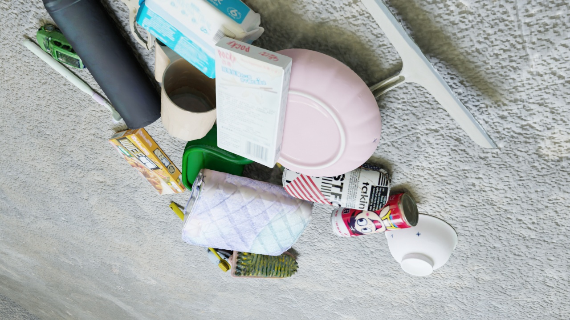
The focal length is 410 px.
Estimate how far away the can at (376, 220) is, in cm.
65.6
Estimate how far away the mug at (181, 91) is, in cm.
56.6
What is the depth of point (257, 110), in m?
0.481
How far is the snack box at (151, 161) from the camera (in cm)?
77.7
